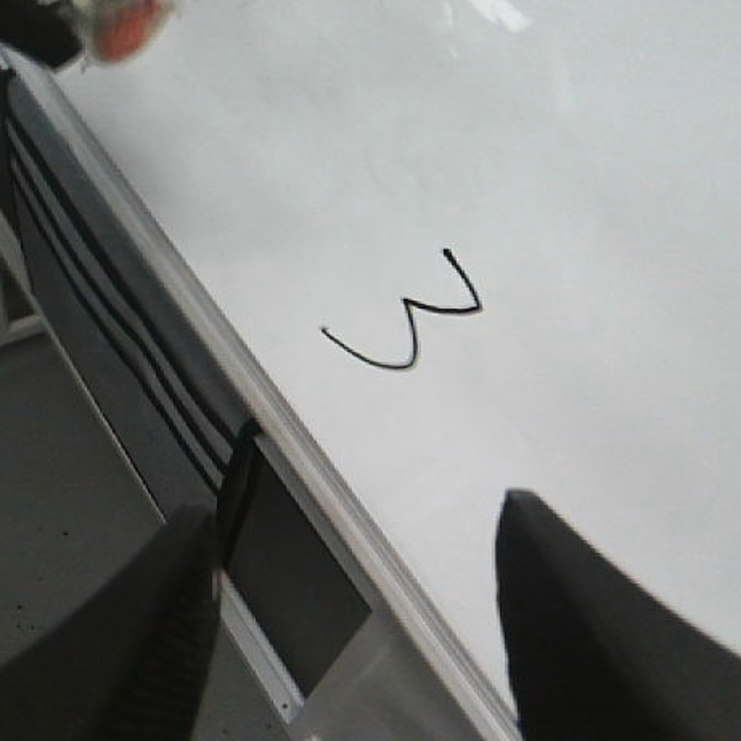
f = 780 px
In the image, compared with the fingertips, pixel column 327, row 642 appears lower.
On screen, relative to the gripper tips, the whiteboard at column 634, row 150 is higher.
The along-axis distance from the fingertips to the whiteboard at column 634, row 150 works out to 0.21 metres.
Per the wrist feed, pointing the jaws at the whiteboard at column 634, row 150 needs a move up.
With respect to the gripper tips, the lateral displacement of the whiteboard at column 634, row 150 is 0.11 metres right.
